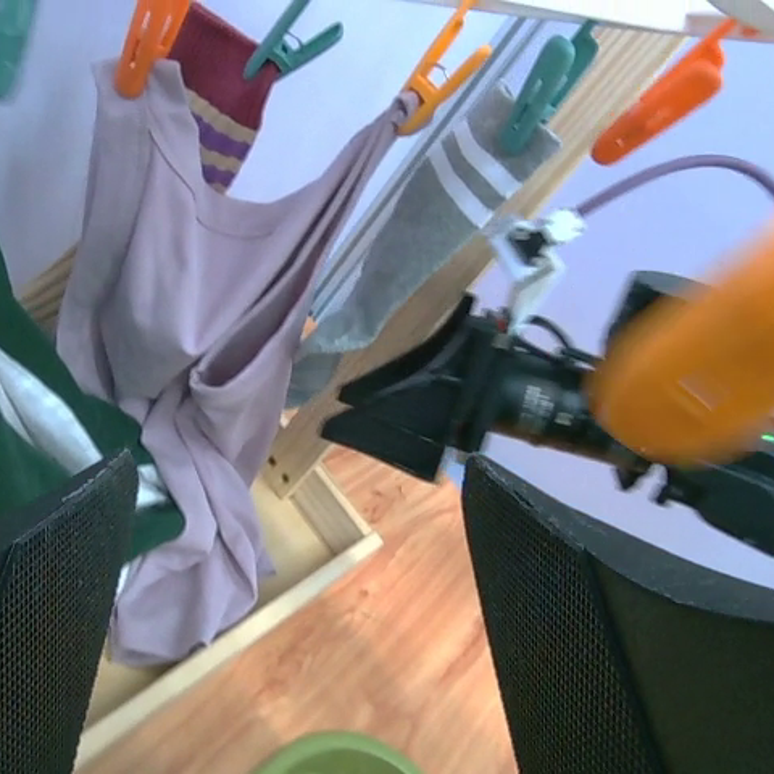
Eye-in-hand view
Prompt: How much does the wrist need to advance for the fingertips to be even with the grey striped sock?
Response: 21.9 cm

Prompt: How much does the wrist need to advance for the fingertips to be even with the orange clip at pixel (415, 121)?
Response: 24.5 cm

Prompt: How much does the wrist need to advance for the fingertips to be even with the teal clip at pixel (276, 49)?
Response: 26.2 cm

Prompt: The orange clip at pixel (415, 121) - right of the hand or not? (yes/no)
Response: Yes

